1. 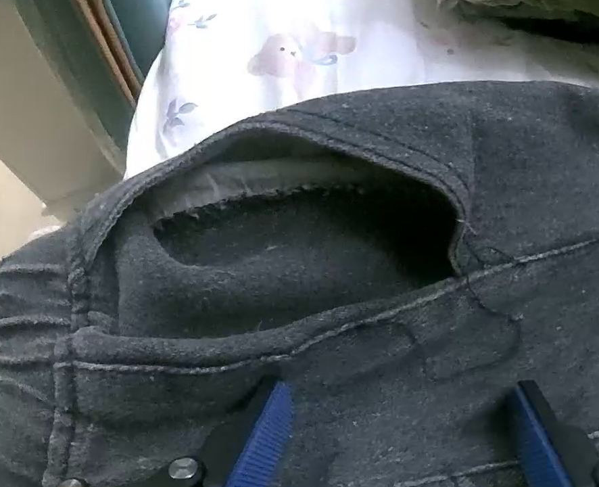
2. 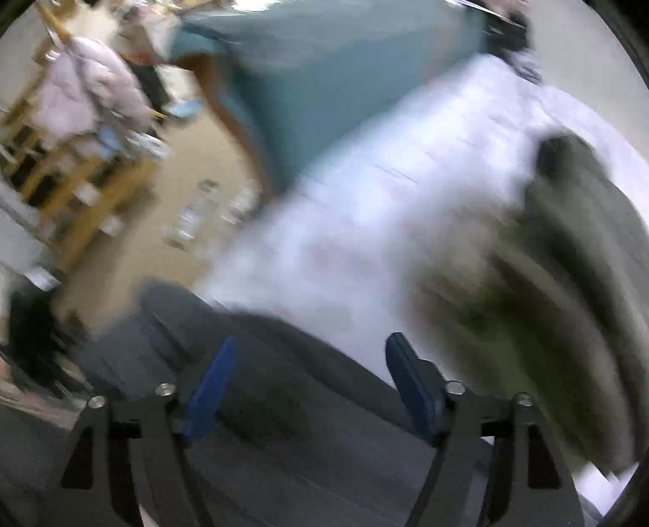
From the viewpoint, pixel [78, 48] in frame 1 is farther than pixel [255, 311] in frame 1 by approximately 2.9 inches.
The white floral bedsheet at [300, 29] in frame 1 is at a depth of 8.1 inches.
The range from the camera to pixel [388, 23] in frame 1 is 8.3 inches.
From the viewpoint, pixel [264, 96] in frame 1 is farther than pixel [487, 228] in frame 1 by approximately 2.9 inches.
